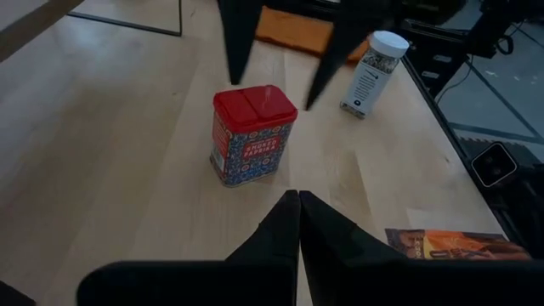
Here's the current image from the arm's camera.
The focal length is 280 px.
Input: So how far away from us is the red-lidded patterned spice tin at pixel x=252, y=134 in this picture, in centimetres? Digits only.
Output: 22
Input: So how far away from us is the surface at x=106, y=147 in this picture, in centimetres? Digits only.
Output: 27
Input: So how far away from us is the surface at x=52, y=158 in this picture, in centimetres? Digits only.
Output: 25
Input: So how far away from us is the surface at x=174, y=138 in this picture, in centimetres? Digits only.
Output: 30
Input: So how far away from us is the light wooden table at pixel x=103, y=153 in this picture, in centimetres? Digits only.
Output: 27
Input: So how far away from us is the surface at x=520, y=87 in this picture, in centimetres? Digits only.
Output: 265
